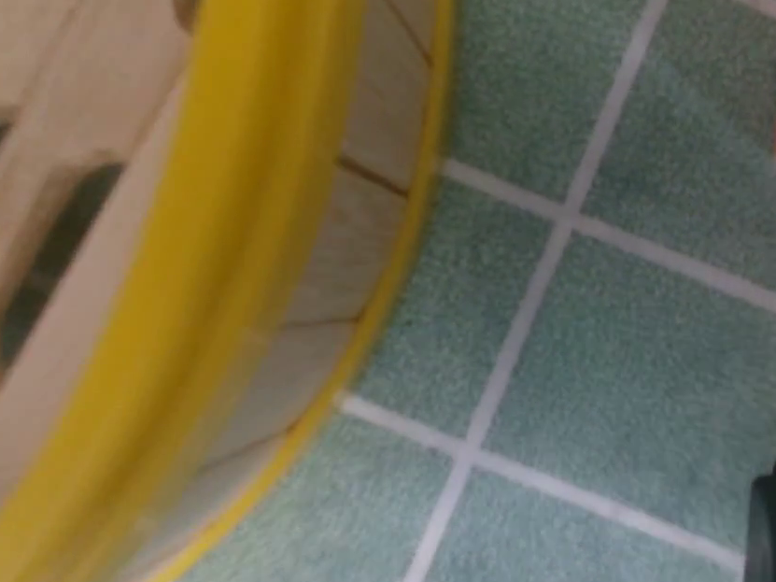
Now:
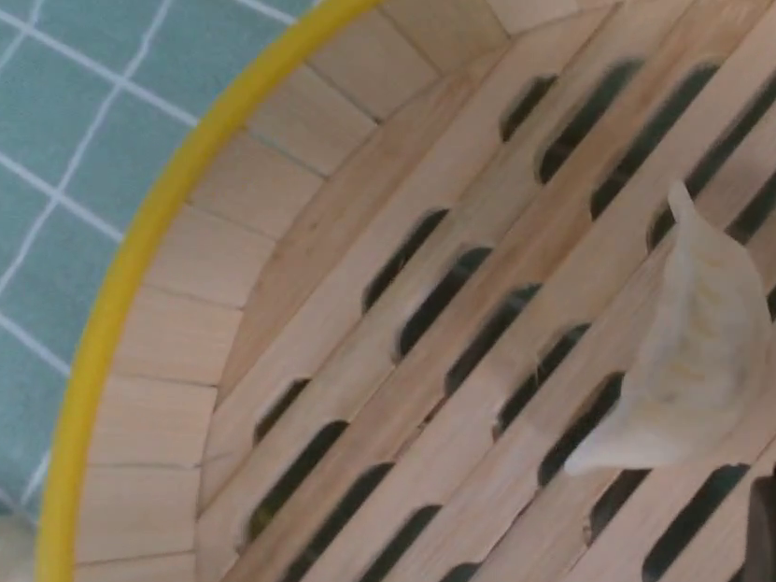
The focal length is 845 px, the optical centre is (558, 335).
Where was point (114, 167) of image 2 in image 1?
out of view
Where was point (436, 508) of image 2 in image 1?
out of view
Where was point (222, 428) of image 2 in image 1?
out of view
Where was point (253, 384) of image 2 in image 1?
out of view
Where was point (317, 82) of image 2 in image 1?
out of view
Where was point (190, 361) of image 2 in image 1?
out of view
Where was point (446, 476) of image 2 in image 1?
out of view
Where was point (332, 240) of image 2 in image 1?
out of view
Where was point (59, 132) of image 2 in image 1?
out of view
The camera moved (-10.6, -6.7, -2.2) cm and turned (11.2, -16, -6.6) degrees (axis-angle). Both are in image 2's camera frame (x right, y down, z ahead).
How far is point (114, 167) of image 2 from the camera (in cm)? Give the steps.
Match in image 1: out of view, so can't triangulate
Estimated depth ≈ 25.0 cm
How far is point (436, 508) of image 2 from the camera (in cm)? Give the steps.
Match in image 1: out of view, so can't triangulate
Estimated depth ≈ 17.1 cm
